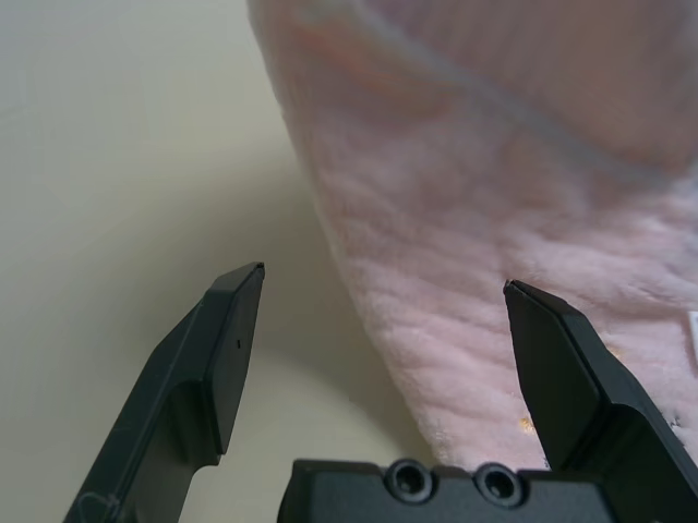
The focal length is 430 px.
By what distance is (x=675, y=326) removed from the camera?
0.693ft

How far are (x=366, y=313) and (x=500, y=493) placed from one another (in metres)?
0.156

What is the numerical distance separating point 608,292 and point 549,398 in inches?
6.00

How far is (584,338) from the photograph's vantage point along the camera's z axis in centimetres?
9.3

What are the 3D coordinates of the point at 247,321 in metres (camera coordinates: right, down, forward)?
(-0.026, 0.015, 0.110)

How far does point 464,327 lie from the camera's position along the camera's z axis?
21.0cm

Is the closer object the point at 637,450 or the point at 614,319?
the point at 637,450

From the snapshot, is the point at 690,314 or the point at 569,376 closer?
the point at 569,376

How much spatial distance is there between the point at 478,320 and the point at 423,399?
1.99 inches

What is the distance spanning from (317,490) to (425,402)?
135 mm

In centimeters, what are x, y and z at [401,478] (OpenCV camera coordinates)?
(0.8, 3.1, 6.2)

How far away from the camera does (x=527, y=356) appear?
0.365 feet

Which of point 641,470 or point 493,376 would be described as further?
point 493,376

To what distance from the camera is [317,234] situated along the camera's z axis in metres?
0.264

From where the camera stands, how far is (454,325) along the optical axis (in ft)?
0.694

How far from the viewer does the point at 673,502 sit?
6.9 cm

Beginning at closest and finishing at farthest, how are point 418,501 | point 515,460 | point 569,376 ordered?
point 418,501 → point 569,376 → point 515,460

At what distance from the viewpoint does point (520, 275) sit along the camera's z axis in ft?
0.748

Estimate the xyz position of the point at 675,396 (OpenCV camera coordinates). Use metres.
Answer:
(0.146, 0.059, 0.191)

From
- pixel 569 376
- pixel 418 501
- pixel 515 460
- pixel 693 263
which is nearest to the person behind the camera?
pixel 418 501

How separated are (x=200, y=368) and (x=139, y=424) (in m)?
0.014

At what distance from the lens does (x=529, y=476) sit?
0.061m

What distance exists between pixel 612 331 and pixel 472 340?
0.073 metres
